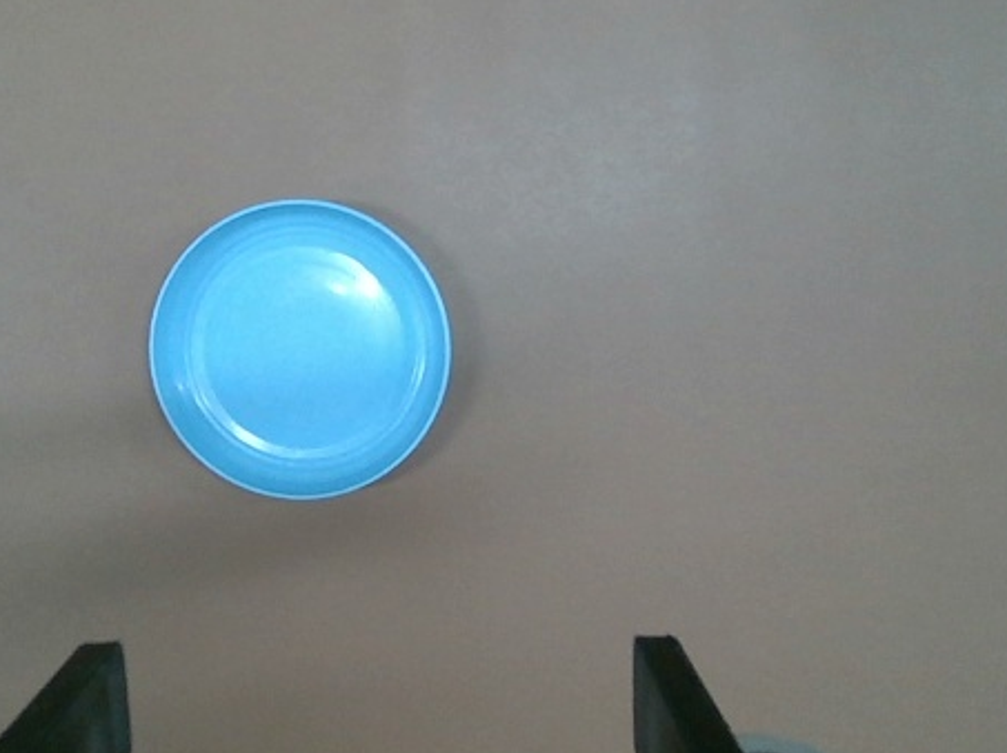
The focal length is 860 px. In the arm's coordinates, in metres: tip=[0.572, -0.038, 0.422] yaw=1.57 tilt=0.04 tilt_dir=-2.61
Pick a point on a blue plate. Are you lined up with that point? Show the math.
Blue plate: pixel (298, 334)
Going straight down, the gripper lands at: (432, 378)
Gap right in the image ≈ -0.090 m
Gap up in the image ≈ 0.030 m
Image right, in the arm's axes = (cos(yaw), sin(yaw)) = (cos(1.57), sin(1.57)) = (0.001, 1.000)
Image up, in the arm's axes = (-sin(yaw), cos(yaw)) = (-1.000, 0.001)
Move = gap right * image right + gap up * image up = -0.090 * (0.001, 1.000) + 0.030 * (-1.000, 0.001) = (-0.030, -0.090) m
New position = tip + move = (0.572, -0.038) + (-0.030, -0.090) = (0.542, -0.128) m
Length of the move = sqrt((-0.030)^2 + (-0.090)^2) = 0.095 m
Lined up (within 0.02 m)? 0.095 >= 0.02, so no
